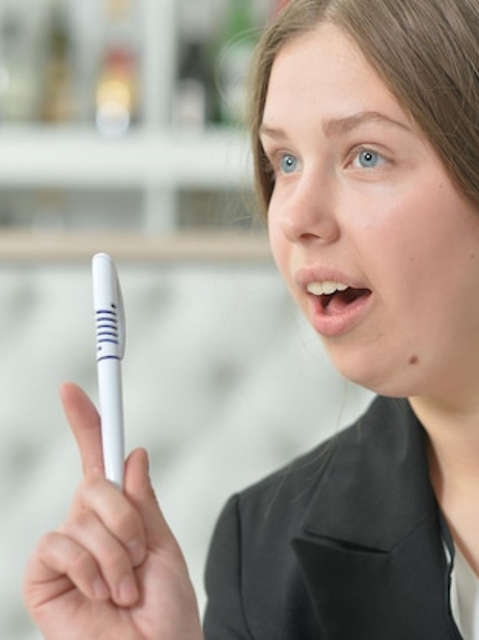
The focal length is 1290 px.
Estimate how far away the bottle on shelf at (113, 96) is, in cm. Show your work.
Edges: (116, 46), (116, 136)
Actual span ≈ 23.6 cm
Span in the image = 136 − 46 = 90 px
Depth = focal length × actual span ÷ span in the image = 1290 × 23.6 ÷ 90 = 338.3 cm
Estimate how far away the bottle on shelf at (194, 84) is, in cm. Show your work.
Edges: (195, 40), (190, 130)
Actual span ≈ 24.1 cm
Span in the image = √((195 − 190)² + (130 − 40)²) = 90 px
Depth = focal length × actual span ÷ span in the image = 1290 × 24.1 ÷ 90 = 345.4 cm
